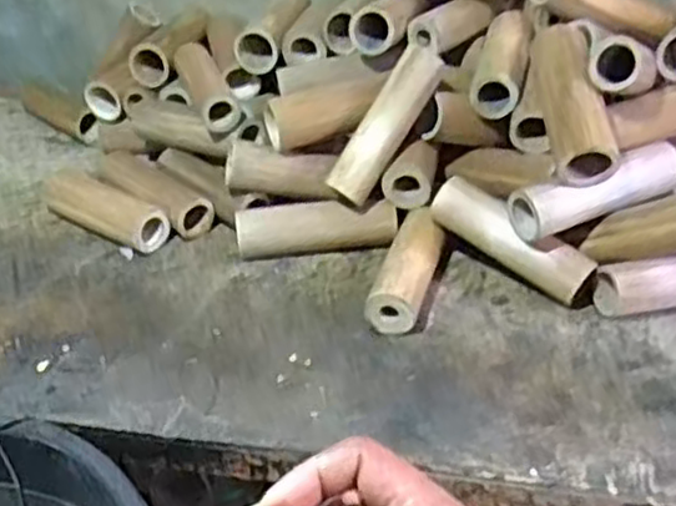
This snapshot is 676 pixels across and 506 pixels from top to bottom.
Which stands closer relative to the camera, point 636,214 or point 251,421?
point 251,421

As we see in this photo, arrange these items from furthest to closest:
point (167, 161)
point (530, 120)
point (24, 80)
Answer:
point (24, 80) → point (167, 161) → point (530, 120)

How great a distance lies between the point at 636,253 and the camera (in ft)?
2.755

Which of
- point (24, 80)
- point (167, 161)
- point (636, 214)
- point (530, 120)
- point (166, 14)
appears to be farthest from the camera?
point (24, 80)

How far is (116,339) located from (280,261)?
0.209m

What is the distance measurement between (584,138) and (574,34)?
15.9 centimetres

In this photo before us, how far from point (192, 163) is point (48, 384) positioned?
0.385 metres

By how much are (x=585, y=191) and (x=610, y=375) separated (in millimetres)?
192

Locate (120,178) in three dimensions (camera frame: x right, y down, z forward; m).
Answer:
(-0.278, -0.093, 1.088)

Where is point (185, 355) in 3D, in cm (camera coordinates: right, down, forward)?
(-15.3, 10.4, 84.3)

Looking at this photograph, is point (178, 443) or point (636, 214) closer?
point (178, 443)

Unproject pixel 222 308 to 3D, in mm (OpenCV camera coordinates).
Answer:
(-124, 60, 906)

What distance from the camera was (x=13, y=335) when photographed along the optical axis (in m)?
0.884

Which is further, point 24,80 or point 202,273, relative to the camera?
point 24,80

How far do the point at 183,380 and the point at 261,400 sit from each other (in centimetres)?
8.3

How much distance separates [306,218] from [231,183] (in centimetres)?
10.1

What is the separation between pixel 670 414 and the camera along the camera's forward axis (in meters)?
0.737

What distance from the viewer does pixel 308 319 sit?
88.2 cm

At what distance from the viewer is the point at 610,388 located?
0.772 m

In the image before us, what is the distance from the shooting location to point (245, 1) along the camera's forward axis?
1.253m

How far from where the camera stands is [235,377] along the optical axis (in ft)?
2.663

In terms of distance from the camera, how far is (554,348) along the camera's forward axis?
82.2 centimetres

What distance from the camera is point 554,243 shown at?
879 mm
